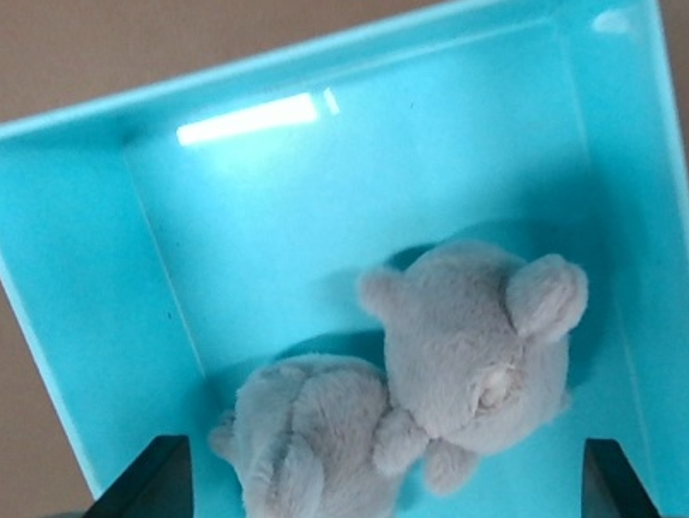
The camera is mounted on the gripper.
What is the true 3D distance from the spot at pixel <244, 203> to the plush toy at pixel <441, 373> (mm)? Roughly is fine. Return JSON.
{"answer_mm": 133}
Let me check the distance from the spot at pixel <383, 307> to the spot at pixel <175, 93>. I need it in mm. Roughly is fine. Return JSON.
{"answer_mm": 126}
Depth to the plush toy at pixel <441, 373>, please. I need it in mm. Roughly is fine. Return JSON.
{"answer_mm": 274}
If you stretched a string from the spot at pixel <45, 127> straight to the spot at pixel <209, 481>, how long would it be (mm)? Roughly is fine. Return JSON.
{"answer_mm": 195}
